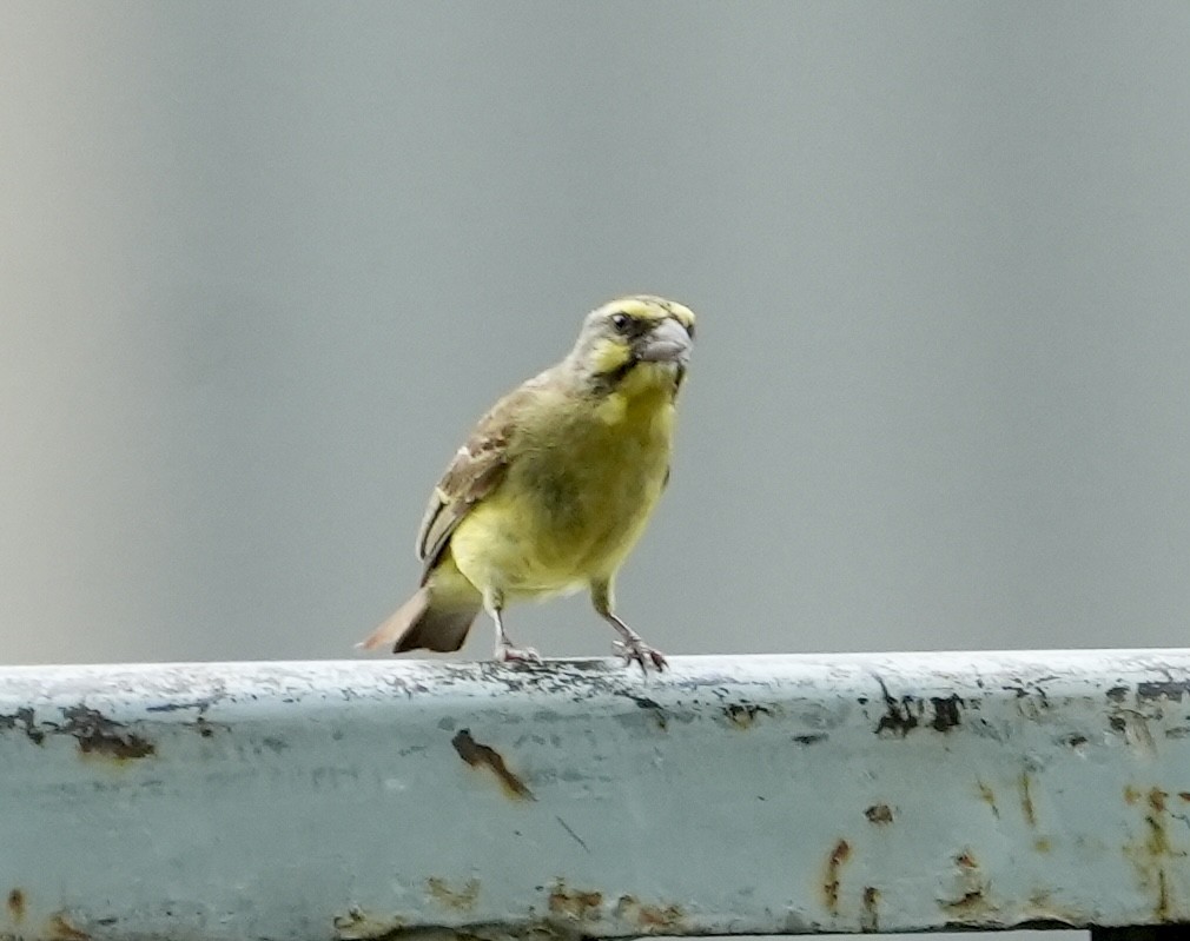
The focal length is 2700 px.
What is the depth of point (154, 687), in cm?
36.0
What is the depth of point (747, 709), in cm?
36.9
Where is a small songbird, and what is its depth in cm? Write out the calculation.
Position in the image: (555, 484)
Edges: (437, 649), (680, 306)
Span in the image = sqrt((680 - 437)^2 + (649 - 306)^2) = 420 px
Actual span ≈ 9.3 cm
Distance from the camera = focal length * actual span / span in the image = 2700 * 9.3 / 420 = 59.8 cm
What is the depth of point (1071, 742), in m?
0.370
